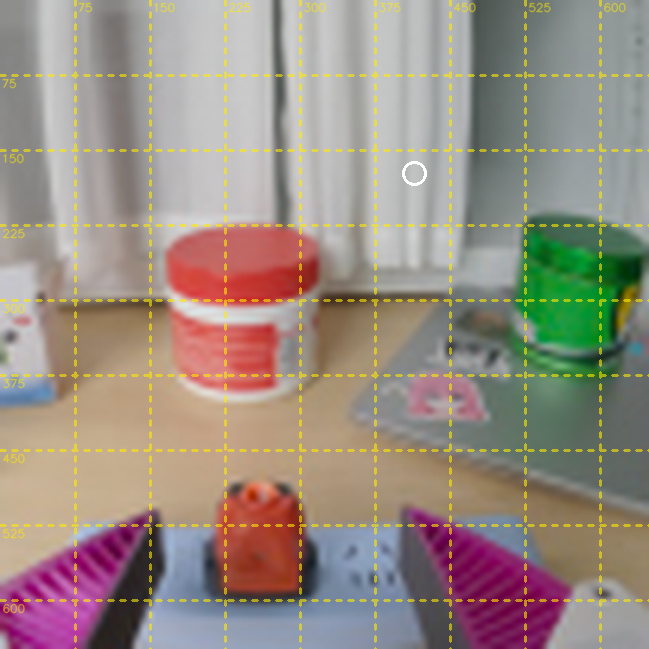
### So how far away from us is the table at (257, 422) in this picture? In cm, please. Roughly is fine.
I'd say 33 cm.

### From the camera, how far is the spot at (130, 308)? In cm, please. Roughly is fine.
It's about 46 cm away.

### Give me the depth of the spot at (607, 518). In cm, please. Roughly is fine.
I'd estimate 25 cm.

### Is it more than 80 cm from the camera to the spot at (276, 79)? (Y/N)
N

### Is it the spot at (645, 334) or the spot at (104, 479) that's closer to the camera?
The nearer one is the spot at (104, 479).

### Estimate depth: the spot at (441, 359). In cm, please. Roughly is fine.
It's 36 cm away.

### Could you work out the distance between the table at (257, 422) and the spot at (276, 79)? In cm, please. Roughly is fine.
Around 23 cm, point to point.

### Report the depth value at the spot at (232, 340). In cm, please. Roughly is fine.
Roughly 32 cm.

